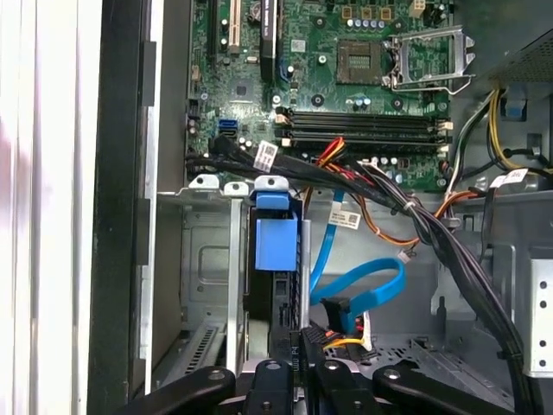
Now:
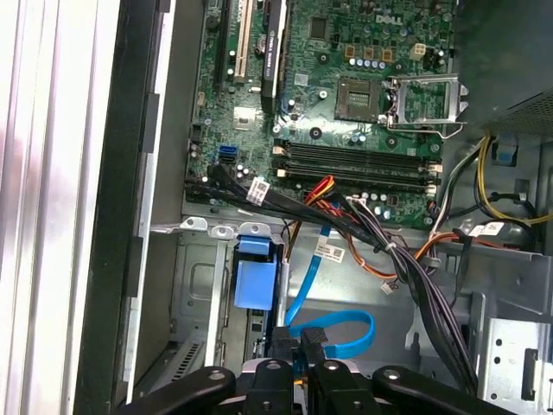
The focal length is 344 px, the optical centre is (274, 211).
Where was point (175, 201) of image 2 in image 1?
[177, 178]
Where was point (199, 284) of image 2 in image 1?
[208, 267]
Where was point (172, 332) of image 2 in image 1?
[183, 320]
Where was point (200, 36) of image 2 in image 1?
[189, 7]
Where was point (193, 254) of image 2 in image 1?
[200, 237]
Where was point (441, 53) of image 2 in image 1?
[441, 7]
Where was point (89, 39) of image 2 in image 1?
[72, 20]
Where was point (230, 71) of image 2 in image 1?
[223, 41]
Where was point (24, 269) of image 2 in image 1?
[22, 267]
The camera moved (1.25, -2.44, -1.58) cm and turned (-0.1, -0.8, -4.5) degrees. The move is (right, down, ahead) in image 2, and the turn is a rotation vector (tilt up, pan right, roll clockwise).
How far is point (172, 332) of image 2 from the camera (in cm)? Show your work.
In image 1: (183, 320)
Lens distortion: small
Corrected for the turn = (183, 320) rotated by (0.1, 0.8, 4.5) degrees = (180, 312)
Parallax in y = 312 - 332 = -20 px
Pixels from centre = 312 - 211 = 101 px
Depth = (focal length * move down - pixels from centre * move ahead) / parallax = (344 * (-2.44) - 101 * (-1.58)) / (-20) = (-839.36 - (-159.58)) / (-20) = -679.78 / (-20) = 34.0 cm
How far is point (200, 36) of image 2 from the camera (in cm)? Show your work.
In image 1: (189, 7)
Lens distortion: small
Corrected for the turn = (189, 7) rotated by (0.1, 0.8, 4.5) degrees = (210, 1)
Parallax in y = 1 - 36 = -35 px
Pixels from centre = 1 - 211 = -210 px
Depth = (focal length * move down - pixels from centre * move ahead) / parallax = (344 * (-2.44) - (-210) * (-1.58)) / (-35) = (-839.36 - 331.8) / (-35) = -1171.16 / (-35) = 33.5 cm
